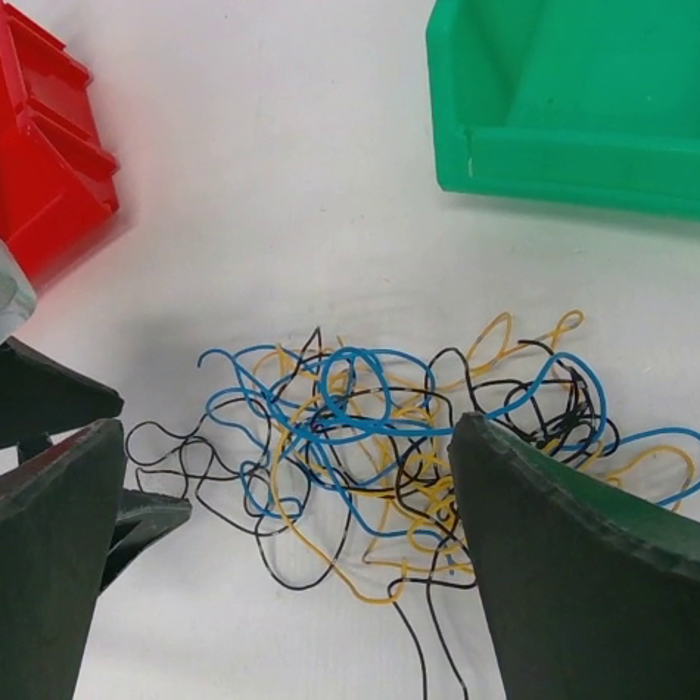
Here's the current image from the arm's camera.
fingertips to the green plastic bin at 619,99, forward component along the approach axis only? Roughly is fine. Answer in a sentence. Counting only the direction the gripper points, the green plastic bin at 619,99 is ahead of the jaw tips by 17 centimeters.
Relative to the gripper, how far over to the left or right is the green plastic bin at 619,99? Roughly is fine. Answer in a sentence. The arm's lateral step to align the jaws with the green plastic bin at 619,99 is 14 centimeters right.
